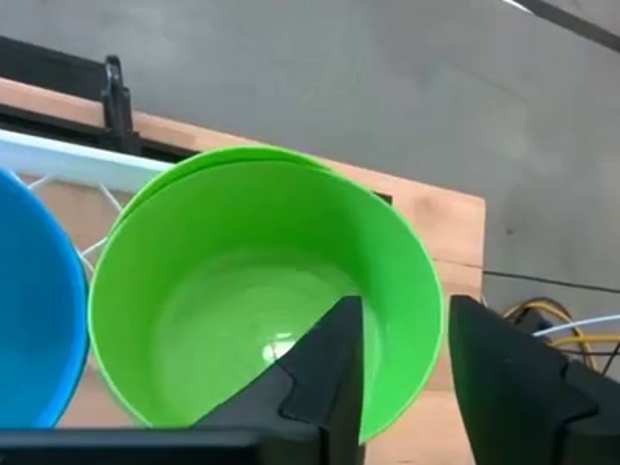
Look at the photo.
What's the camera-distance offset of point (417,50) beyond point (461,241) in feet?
3.5

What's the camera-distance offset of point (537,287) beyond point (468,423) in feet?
4.7

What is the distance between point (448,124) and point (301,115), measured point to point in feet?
1.5

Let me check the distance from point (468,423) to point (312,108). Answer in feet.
4.4

